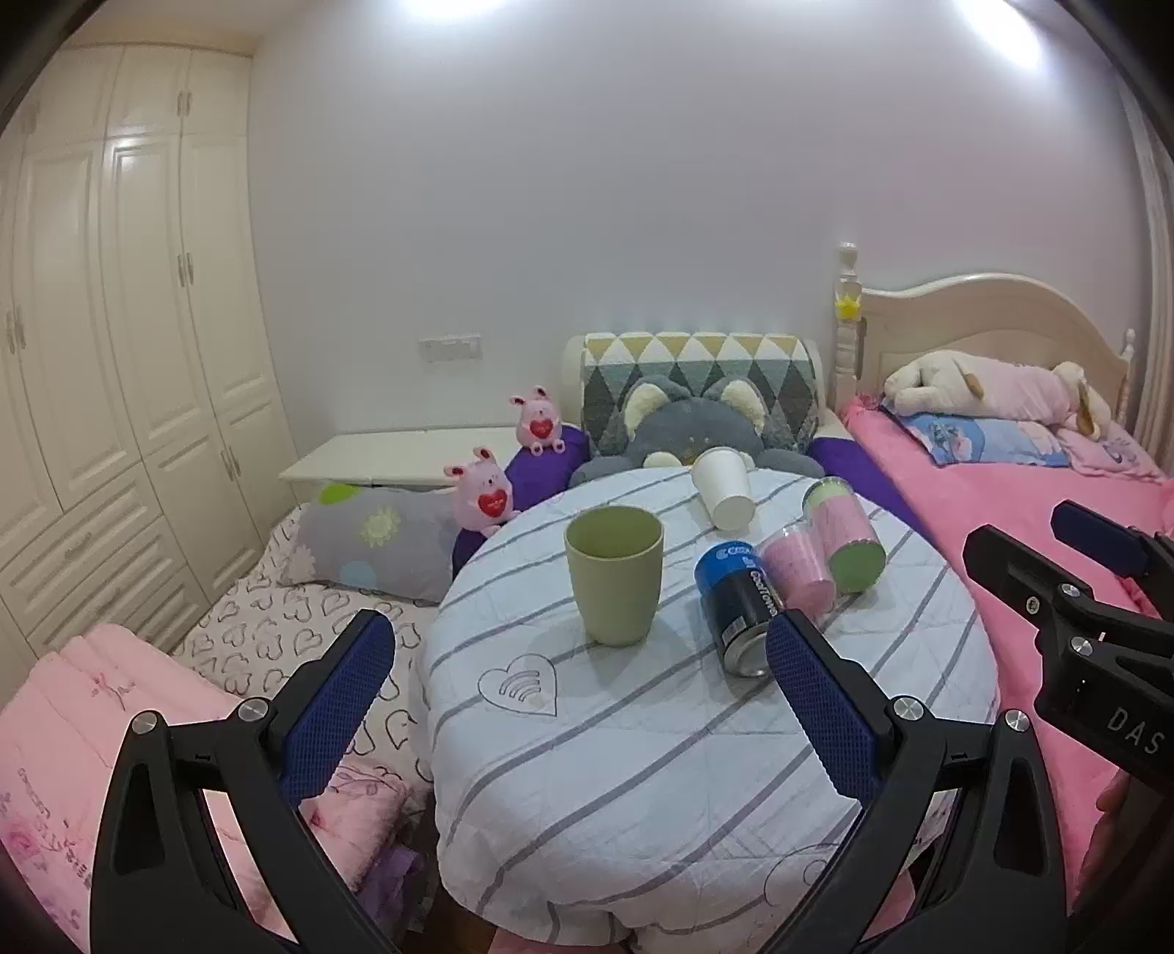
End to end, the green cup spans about 12.4 cm.
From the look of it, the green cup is 32.7 cm from the camera.
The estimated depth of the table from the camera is 26.1 cm.
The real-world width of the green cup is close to 7.3 cm.
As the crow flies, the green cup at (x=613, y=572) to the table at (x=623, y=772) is 14.7 cm.
